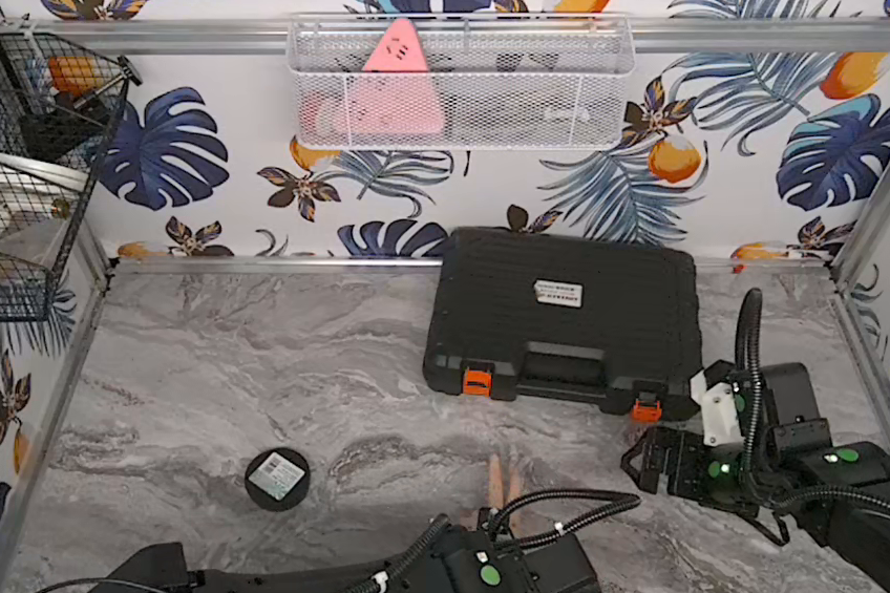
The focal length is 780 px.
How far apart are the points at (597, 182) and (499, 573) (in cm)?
74.7
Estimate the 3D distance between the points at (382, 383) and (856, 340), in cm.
72.4
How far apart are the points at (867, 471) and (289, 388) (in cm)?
72.9
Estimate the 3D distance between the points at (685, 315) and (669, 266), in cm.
8.8
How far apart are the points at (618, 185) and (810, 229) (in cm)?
33.4
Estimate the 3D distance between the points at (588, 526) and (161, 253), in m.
0.913
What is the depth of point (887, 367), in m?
1.173
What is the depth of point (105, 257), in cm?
125.1
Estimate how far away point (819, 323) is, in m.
1.173
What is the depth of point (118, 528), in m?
0.965
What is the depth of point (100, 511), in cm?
97.6
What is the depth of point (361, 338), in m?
1.152
